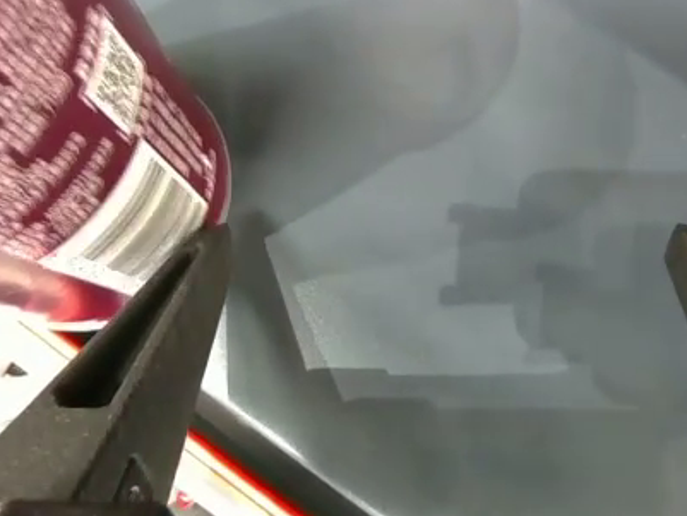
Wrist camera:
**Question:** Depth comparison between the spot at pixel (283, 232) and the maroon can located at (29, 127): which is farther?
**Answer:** The spot at pixel (283, 232), by depth.

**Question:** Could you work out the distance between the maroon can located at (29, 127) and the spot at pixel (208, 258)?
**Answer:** About 4.8 cm.

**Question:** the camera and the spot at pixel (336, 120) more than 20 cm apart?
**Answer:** nope

